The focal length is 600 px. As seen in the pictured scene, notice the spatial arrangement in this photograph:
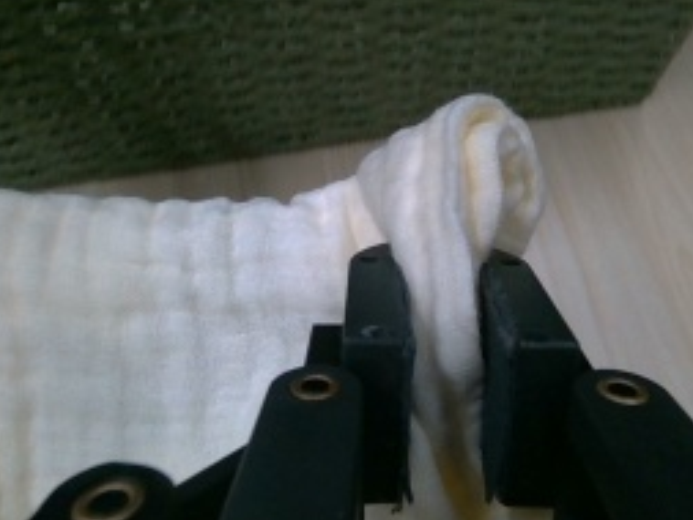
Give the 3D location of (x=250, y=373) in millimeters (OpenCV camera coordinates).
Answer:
(-14, 17, 90)

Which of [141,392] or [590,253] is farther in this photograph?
[590,253]

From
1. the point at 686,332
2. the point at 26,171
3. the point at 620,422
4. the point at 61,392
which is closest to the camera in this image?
the point at 620,422

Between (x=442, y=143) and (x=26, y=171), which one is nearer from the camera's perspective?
(x=442, y=143)

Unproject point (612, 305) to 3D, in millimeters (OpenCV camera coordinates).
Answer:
(117, 20, 257)

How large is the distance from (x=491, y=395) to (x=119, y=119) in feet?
0.770

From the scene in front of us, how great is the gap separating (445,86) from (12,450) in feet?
0.796

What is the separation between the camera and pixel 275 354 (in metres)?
0.091

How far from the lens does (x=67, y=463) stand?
87 millimetres

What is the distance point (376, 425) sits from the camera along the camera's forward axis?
2.88 inches

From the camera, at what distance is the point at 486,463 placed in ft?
0.265

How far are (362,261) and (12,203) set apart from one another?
5.6 centimetres

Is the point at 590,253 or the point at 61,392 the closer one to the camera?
the point at 61,392

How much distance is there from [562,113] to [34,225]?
10.89 inches

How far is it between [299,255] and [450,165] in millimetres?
27

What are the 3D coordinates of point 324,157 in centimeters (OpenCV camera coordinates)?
(-1.1, -5.2, 30.1)

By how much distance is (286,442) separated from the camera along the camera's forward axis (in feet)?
0.194

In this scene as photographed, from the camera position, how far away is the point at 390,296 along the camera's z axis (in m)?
0.081

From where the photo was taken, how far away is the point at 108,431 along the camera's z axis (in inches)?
3.47

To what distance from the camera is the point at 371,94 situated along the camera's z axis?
279mm

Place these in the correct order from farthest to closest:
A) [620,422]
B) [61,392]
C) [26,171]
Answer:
[26,171] → [61,392] → [620,422]

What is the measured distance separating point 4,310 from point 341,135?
22.6cm

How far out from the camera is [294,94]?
0.271 metres
